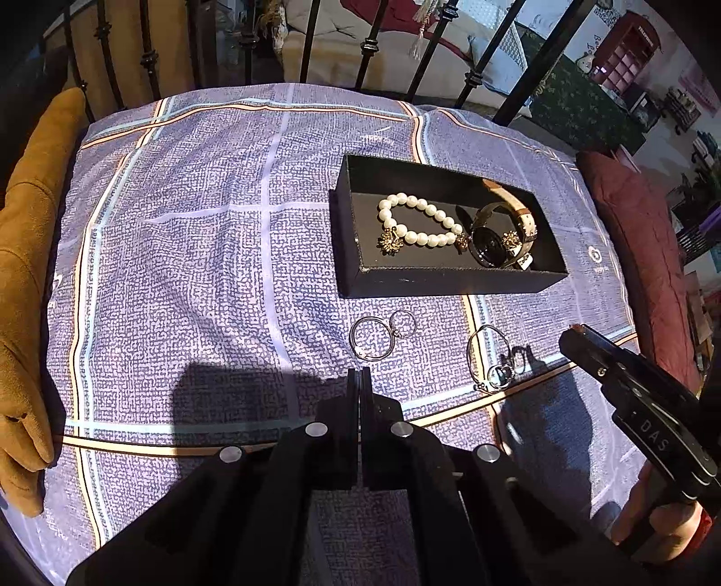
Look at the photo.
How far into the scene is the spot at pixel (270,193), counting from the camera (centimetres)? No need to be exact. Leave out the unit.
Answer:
20
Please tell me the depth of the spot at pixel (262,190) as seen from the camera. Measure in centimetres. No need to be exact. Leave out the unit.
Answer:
19
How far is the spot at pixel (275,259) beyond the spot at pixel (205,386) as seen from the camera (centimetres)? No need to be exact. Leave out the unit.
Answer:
4
